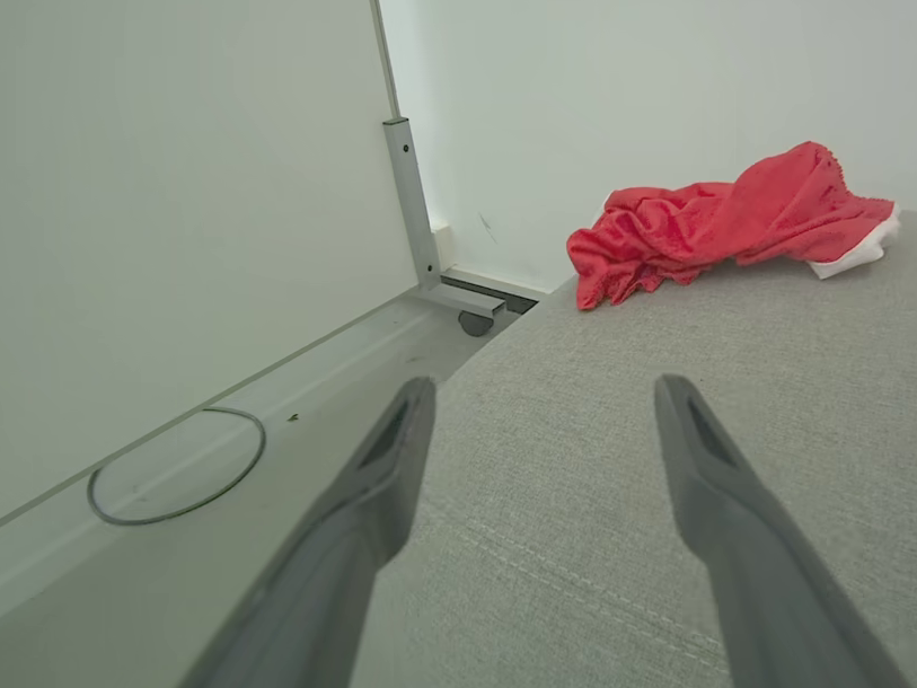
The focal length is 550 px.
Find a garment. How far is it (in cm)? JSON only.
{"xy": [786, 211], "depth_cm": 37.7}
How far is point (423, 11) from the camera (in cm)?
88.0
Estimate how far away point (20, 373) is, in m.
0.572
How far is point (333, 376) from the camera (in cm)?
95.5
